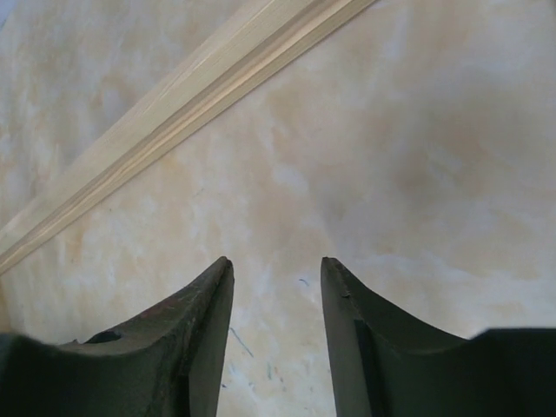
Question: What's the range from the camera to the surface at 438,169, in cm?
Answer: Around 16.2 centimeters.

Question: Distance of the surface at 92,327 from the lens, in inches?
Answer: Around 13.6 inches.

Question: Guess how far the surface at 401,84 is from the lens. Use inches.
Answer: Around 6.6 inches.

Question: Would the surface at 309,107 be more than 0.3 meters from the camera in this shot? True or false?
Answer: False.

